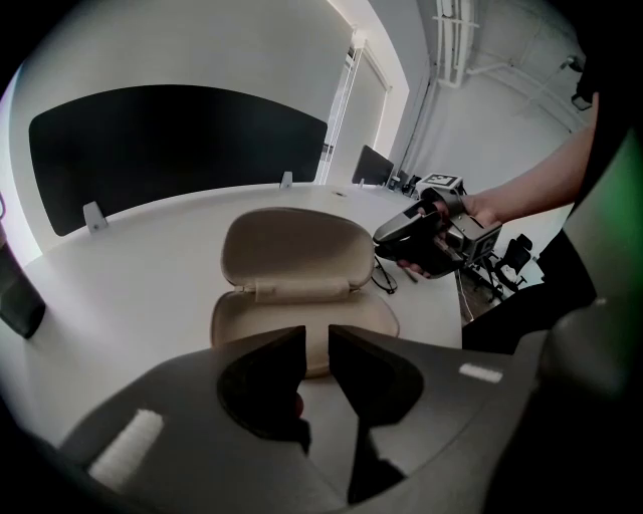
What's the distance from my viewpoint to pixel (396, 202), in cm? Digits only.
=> 91.7
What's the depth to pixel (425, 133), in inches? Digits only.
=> 79.1
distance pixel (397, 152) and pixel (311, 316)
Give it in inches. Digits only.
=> 85.7
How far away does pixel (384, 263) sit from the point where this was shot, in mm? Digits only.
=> 283
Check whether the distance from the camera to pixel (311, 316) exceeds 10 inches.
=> Nope.
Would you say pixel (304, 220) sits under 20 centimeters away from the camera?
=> Yep.
